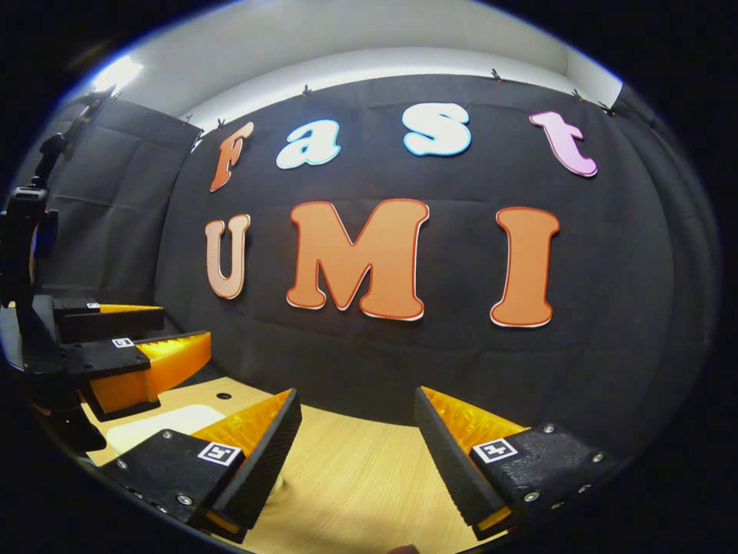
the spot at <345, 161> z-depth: 604 mm
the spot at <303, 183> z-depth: 639 mm
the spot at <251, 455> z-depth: 64 mm
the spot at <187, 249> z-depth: 786 mm
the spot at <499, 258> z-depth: 484 mm
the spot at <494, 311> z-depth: 484 mm
